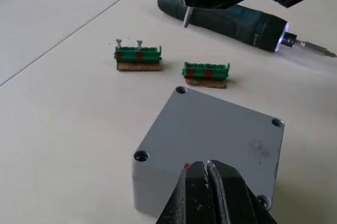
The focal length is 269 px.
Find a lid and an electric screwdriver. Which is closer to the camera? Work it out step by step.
Lid: at (223, 133), depth ≈ 16.0 cm
Electric screwdriver: at (234, 21), depth ≈ 30.9 cm
Depths: 16.0 < 30.9
Answer: lid
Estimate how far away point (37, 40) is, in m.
0.29
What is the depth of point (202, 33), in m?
0.34
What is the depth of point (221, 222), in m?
0.07
